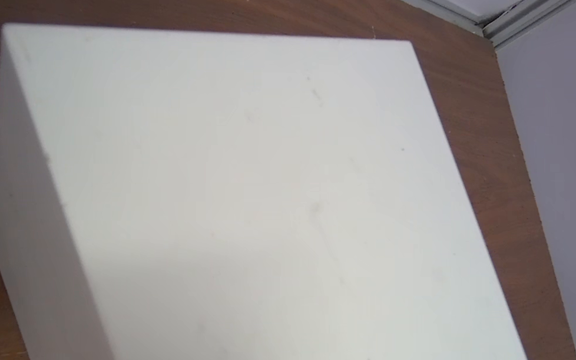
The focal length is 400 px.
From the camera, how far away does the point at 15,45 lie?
0.080 metres

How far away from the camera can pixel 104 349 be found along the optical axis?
0.068 metres

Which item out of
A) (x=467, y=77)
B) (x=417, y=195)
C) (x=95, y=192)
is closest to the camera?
(x=95, y=192)

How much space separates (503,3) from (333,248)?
69.1 centimetres

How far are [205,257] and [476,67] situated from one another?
0.654 metres

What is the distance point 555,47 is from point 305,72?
2.164 feet

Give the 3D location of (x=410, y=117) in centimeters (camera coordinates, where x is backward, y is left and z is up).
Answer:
(-16.6, -4.5, 2.0)

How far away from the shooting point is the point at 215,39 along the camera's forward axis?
0.112 metres

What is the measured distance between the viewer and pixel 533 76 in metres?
0.681

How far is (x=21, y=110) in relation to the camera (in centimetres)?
8.0

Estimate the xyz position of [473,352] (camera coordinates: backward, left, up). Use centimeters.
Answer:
(-14.8, -6.6, -5.9)

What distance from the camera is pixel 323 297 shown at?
10.5cm

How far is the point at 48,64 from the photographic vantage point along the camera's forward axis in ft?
0.268

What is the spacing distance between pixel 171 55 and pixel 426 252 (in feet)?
0.340

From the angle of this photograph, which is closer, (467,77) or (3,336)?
(3,336)

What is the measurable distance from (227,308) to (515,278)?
557 millimetres

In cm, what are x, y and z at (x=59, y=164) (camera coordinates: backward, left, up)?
(-7.4, 4.5, 0.3)

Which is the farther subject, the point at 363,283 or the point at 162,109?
the point at 363,283

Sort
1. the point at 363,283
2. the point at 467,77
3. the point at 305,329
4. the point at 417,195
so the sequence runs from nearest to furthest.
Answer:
the point at 305,329, the point at 363,283, the point at 417,195, the point at 467,77

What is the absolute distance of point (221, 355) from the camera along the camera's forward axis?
7.8cm

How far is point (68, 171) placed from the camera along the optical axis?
0.075m

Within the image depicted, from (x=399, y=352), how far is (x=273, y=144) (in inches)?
2.68

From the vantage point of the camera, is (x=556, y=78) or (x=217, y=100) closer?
(x=217, y=100)
